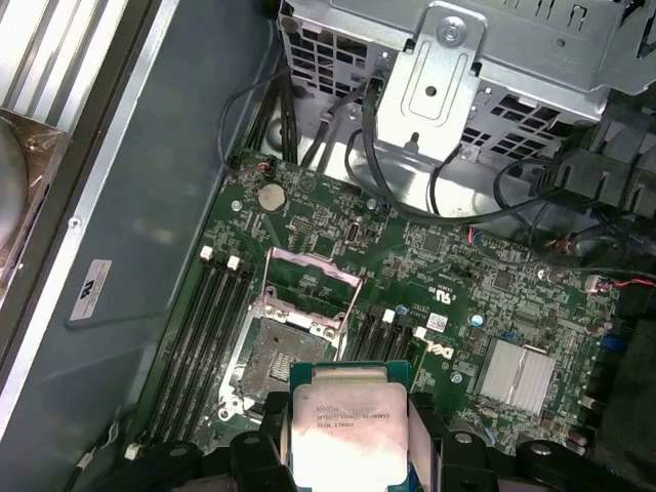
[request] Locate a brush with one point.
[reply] not in frame
[request] What's the depth to the cpu cover at column 310, row 280? Roughly is fine. Say it as you would aloud.
[reply] thirty centimetres
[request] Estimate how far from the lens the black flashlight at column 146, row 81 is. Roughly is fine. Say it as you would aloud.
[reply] not in frame
